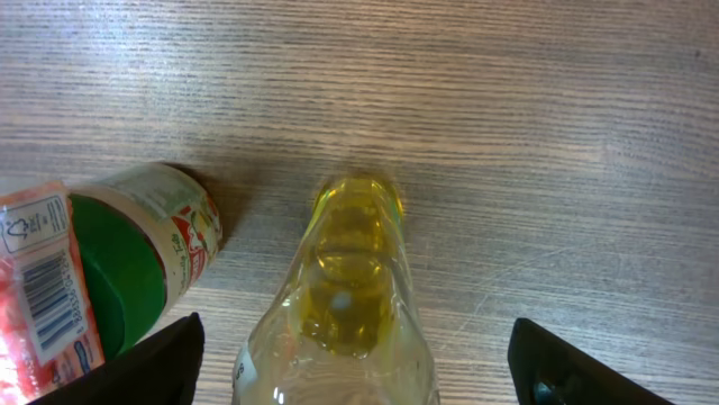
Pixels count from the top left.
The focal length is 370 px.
claw alignment to the packet at (x=51, y=352) (cm; positive means left and up): [8.4, -0.9]
